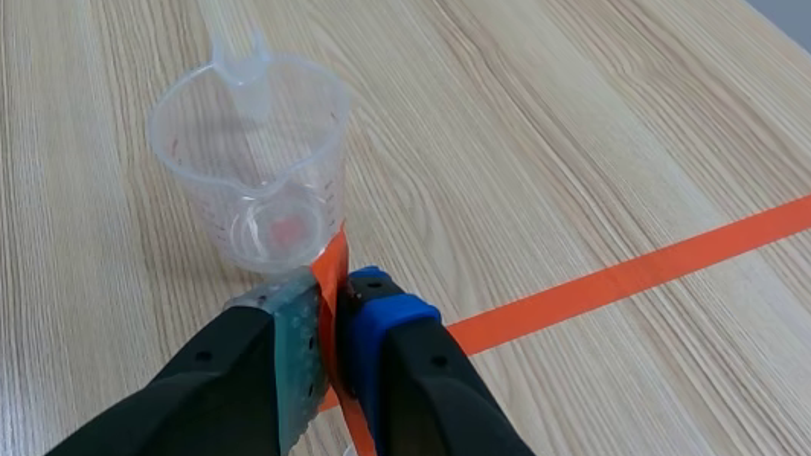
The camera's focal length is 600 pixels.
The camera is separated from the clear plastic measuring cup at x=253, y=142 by 385 mm.
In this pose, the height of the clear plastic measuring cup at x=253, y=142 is 82 mm.
